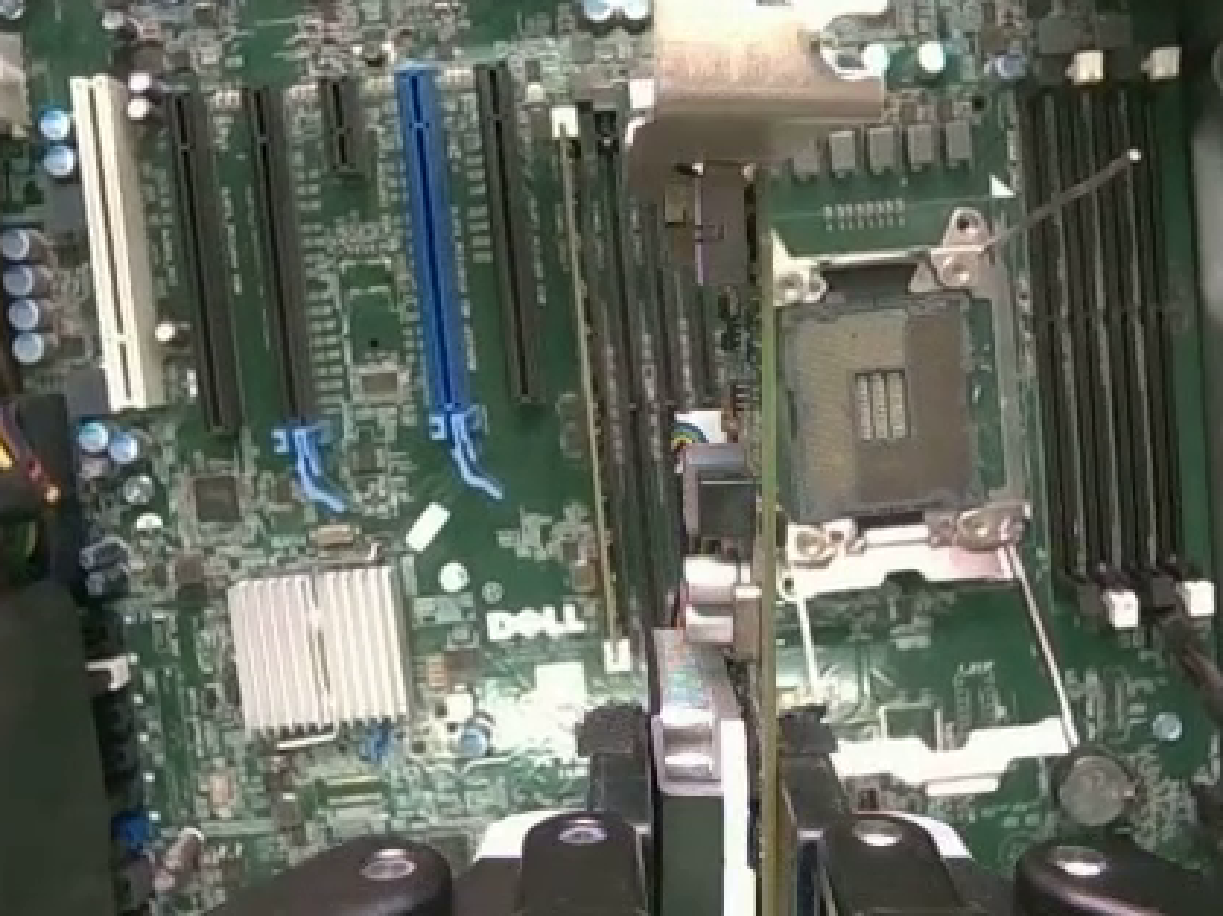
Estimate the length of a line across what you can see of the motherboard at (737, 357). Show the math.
Actual span ≈ 30.3 cm
Edges: (86, 415), (1193, 317)
Span in pixels = √((1193 − 86)² + (415 − 317)²) = 1111 px
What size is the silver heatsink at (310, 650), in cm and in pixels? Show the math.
Actual span ≈ 4.3 cm
Edges: (237, 660), (400, 640)
Span in pixels = √((400 − 237)² + (660 − 640)²) = 164 px
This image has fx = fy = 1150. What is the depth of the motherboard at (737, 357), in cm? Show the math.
Distance = focal length × actual span ÷ span in pixels = 1150 × 30.3 ÷ 1111 = 31.4 cm
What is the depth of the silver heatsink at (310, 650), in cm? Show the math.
Distance = focal length × actual span ÷ span in pixels = 1150 × 4.3 ÷ 164 = 30.2 cm
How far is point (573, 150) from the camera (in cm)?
29.4
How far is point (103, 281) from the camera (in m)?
0.292
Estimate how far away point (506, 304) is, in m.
0.302
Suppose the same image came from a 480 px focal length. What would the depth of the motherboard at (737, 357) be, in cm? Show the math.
Distance = focal length × actual span ÷ span in pixels = 480 × 30.3 ÷ 1111 = 13.1 cm
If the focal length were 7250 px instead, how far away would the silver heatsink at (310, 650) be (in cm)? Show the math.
Distance = focal length × actual span ÷ span in pixels = 7250 × 4.3 ÷ 164 = 190.1 cm
